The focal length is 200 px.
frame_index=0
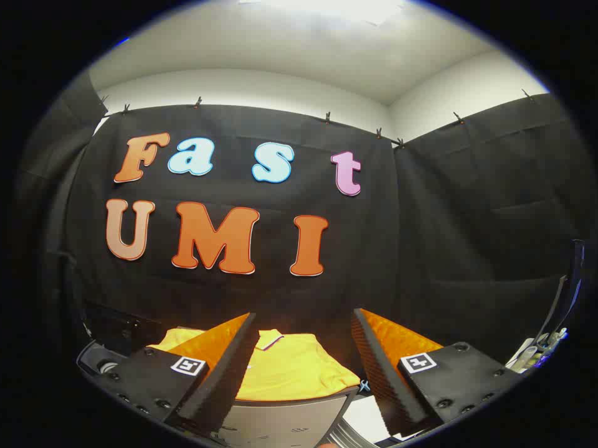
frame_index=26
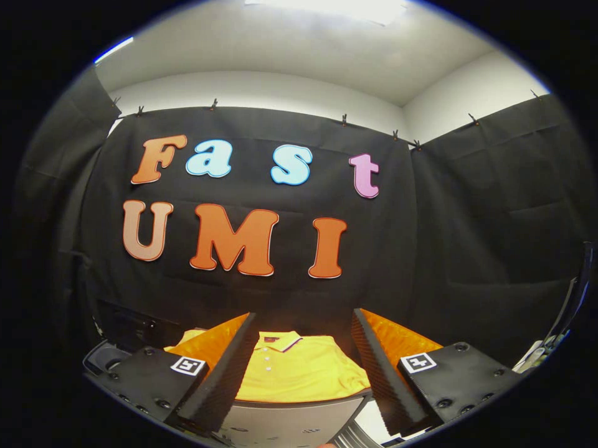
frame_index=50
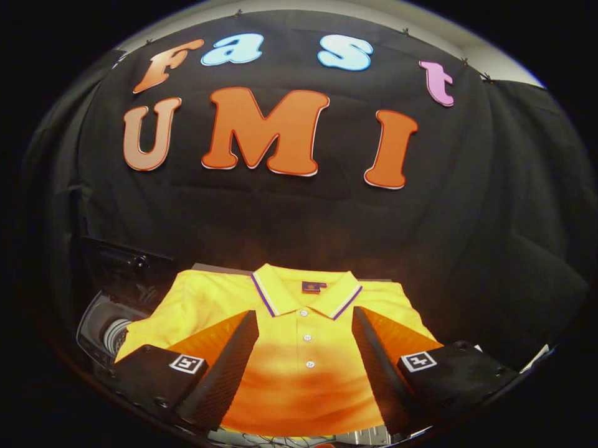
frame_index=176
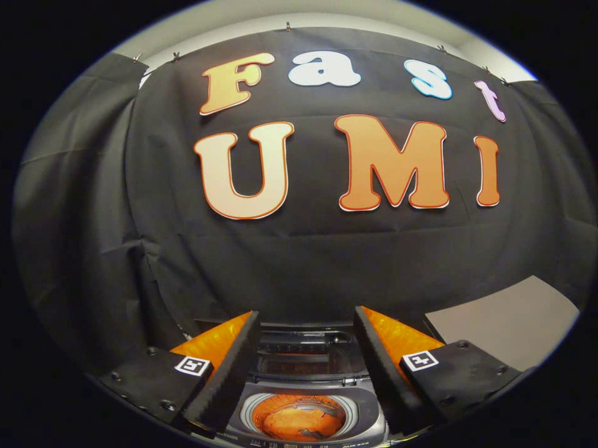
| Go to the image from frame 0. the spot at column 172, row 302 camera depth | 740 mm |
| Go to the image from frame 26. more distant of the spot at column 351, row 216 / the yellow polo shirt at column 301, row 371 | the spot at column 351, row 216 |
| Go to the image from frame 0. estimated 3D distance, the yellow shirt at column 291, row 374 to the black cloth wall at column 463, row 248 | 893 mm |
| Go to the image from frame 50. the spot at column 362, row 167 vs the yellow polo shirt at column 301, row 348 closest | the yellow polo shirt at column 301, row 348 |
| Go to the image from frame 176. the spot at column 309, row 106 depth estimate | 531 mm |
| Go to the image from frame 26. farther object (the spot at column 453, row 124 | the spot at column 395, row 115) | the spot at column 395, row 115 |
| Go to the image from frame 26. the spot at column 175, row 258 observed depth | 808 mm |
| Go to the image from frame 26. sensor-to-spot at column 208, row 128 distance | 981 mm |
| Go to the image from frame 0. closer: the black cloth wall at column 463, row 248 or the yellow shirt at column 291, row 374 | the yellow shirt |
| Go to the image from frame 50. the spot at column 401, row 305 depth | 269 mm |
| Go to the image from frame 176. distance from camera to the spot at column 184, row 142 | 600 mm |
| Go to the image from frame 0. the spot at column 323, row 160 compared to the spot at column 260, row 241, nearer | the spot at column 260, row 241 |
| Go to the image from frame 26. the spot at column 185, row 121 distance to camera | 965 mm |
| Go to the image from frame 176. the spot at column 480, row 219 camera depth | 544 mm |
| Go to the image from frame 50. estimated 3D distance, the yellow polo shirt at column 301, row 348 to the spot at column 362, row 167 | 625 mm |
